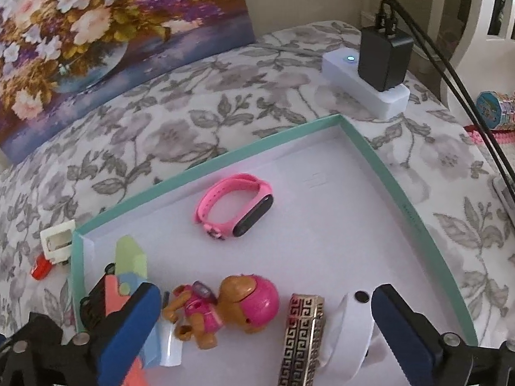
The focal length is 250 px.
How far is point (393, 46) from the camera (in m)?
0.174
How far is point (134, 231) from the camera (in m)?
0.226
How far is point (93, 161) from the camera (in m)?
0.293
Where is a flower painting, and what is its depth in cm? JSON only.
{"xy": [88, 34], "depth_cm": 25.7}
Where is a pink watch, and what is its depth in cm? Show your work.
Pixel: (246, 218)
Endpoints: (206, 232), (259, 178)
Apparent span = sqrt((259 - 206)^2 + (232 - 178)^2) = 76 px
Physical span ≈ 6.2 cm
Distance = focal length * physical span / apparent span = 250 * 6.2 / 76 = 20.4 cm
